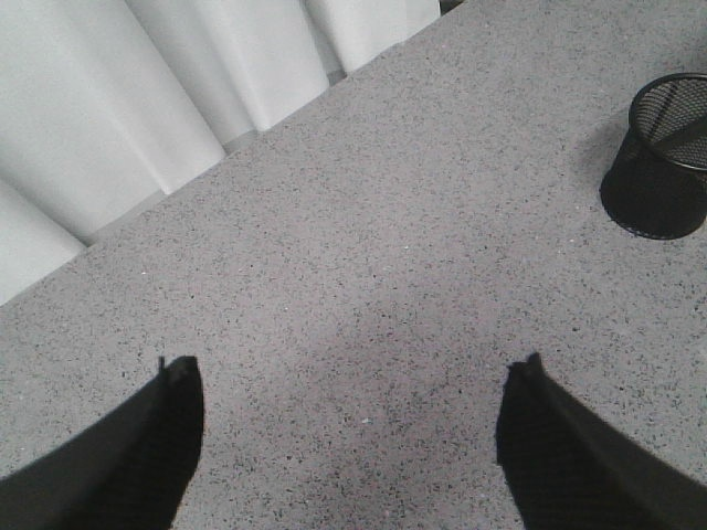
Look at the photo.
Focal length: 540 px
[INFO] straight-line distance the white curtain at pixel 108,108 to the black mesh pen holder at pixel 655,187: 0.413 meters
